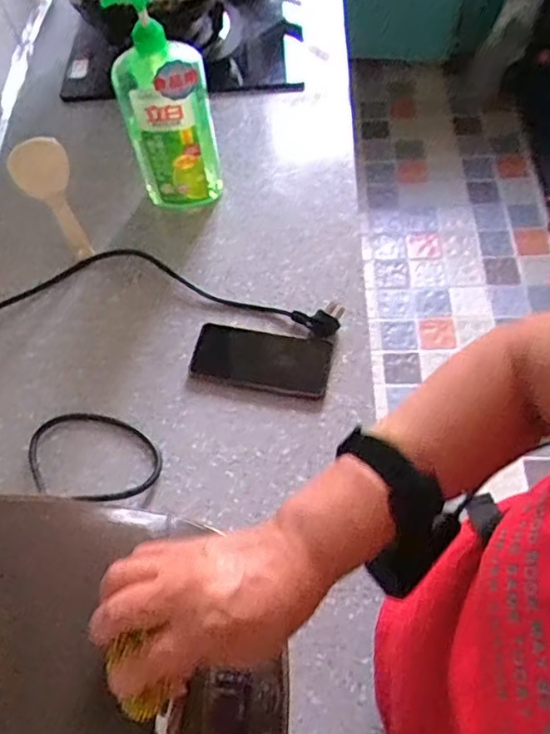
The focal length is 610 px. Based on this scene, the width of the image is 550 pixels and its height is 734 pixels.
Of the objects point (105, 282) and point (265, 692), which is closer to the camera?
point (265, 692)

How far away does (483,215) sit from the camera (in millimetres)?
1749

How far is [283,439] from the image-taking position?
2.275 feet

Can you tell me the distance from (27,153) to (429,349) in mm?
1127

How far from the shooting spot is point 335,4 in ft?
4.733

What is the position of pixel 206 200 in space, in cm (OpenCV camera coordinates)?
(-9.7, -23.7, 86.5)

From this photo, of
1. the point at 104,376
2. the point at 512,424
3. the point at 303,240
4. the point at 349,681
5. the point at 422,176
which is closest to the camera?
the point at 512,424

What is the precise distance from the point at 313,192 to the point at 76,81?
0.467 metres

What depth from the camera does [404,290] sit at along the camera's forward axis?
1659 millimetres

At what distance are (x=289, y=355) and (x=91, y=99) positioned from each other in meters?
0.592

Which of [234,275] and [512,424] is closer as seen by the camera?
[512,424]

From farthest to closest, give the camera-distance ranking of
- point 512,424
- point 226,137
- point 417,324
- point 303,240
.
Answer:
point 417,324
point 226,137
point 303,240
point 512,424

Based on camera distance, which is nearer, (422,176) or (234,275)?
(234,275)

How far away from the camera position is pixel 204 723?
393 mm

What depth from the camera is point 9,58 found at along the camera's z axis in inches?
39.26

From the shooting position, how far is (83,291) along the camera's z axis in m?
0.803

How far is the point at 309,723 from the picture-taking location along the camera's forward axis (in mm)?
555

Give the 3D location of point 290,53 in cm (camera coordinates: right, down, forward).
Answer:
(3.2, -63.8, 123.8)

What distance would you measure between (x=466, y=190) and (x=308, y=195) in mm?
1122

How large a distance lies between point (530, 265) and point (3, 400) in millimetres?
1412

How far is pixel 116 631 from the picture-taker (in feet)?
1.135

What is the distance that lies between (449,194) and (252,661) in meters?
1.681

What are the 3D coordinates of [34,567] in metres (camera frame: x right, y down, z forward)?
(-0.165, 0.137, 0.419)
